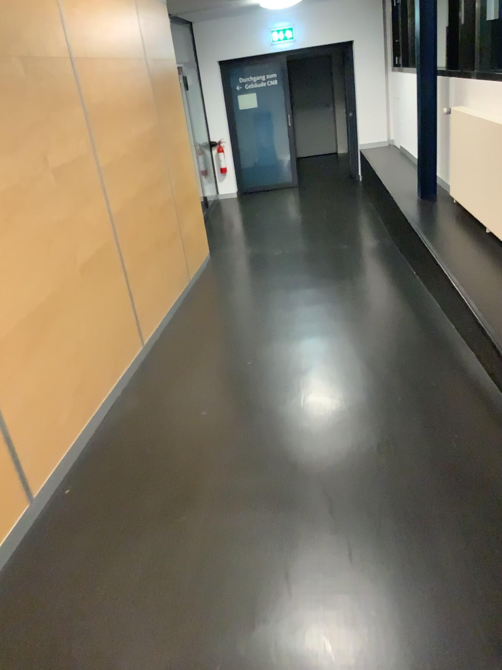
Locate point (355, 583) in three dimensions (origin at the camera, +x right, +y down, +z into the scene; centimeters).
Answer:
(33, 79, 172)

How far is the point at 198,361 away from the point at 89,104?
165 cm

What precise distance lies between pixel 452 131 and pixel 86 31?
9.56ft

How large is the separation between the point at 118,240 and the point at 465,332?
2.15m

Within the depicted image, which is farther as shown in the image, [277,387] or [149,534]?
[277,387]

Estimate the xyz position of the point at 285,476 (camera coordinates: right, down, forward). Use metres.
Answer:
(0.15, 0.62, 2.31)

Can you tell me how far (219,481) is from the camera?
7.68 ft

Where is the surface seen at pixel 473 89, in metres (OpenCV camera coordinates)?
(1.74, -1.85, 4.32)

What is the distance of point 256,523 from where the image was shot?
2.06 m

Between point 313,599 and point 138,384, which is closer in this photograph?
point 313,599

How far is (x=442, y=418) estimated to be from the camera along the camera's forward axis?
2555 millimetres

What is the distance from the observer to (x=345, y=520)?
6.57 ft

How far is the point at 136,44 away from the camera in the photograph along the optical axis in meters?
4.23

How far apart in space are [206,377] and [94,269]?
2.96 ft

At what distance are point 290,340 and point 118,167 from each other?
1.58 m

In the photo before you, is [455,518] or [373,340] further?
[373,340]

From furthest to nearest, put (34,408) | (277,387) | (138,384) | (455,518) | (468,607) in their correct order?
1. (138,384)
2. (277,387)
3. (34,408)
4. (455,518)
5. (468,607)

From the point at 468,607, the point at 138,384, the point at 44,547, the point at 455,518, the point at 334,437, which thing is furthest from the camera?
the point at 138,384

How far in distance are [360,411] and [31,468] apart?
4.95ft

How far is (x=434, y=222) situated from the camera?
4699mm

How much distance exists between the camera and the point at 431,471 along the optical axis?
7.23 feet

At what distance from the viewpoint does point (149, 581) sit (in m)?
1.85

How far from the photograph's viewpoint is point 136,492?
7.66 ft
